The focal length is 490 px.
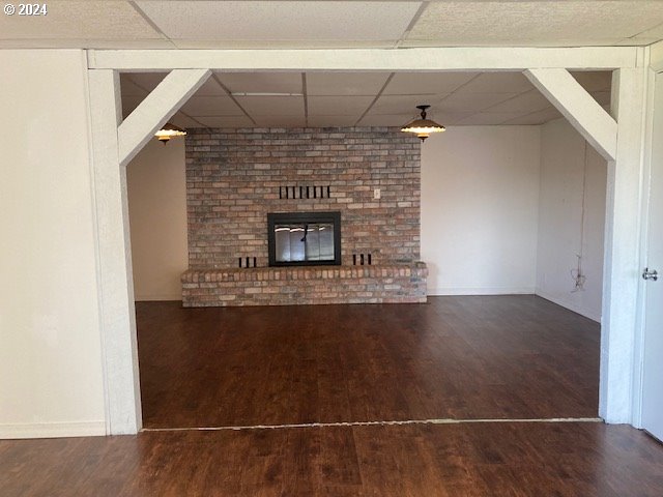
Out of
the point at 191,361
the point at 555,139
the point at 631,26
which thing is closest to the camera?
the point at 631,26

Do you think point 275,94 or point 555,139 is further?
point 555,139

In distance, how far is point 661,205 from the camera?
2748 mm

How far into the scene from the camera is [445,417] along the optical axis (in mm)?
3076

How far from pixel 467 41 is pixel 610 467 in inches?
93.6

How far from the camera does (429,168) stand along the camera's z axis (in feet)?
22.0

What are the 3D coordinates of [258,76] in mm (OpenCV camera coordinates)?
(-530, -1251, 3537)

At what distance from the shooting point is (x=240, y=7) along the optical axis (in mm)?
2135

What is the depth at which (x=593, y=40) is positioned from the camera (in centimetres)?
271

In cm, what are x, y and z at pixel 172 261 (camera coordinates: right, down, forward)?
(-217, 18, 664)

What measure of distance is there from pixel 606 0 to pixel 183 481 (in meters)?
2.95

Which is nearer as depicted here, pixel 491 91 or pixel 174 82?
pixel 174 82

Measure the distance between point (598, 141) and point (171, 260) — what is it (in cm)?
536

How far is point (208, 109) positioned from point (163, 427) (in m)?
3.20

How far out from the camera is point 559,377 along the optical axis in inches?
147

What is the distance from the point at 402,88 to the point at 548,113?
8.12 feet

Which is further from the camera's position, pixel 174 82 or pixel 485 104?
pixel 485 104

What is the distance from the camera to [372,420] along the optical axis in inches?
119

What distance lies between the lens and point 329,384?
3621mm

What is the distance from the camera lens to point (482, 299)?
6566mm

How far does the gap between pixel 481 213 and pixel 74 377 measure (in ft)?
17.9

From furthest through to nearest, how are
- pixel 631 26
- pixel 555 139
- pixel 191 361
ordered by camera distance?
1. pixel 555 139
2. pixel 191 361
3. pixel 631 26

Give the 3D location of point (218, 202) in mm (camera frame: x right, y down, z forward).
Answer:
(-1530, -622, 6578)
